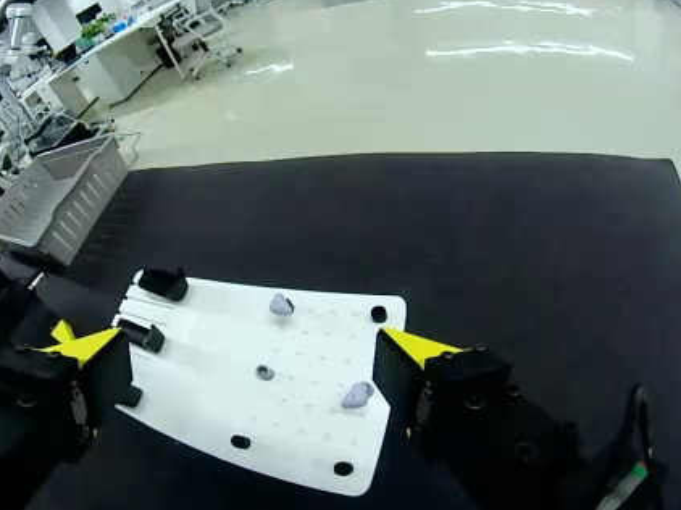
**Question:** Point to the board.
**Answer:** (299, 426)

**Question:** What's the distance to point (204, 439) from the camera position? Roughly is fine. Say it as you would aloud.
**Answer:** Twenty-three centimetres

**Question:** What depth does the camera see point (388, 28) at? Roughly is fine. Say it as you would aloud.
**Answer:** Two hundred forty centimetres

